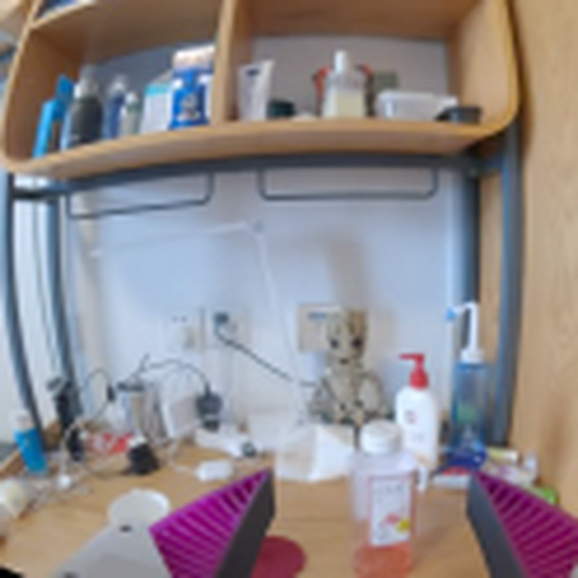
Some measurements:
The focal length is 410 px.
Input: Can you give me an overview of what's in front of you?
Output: I see a cluttered wooden desk with a shelf of bottles and boxes above it, held up by a grey metal frame. On the desk are pump bottles, a clear bottle with pinkish liquid, a small figure with a face, and a tangle of cables and plugs near the wall sockets. My purple and dark grey gripper fingers reach in from the bottom of the view.
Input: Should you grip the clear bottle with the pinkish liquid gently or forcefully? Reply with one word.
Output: Gently
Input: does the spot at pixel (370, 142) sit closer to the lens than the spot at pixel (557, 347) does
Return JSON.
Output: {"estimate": false}
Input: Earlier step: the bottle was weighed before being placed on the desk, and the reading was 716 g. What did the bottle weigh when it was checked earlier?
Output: The bottle weighed 716 g.
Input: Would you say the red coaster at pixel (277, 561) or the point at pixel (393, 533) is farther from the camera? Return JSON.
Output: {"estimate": "red coaster"}
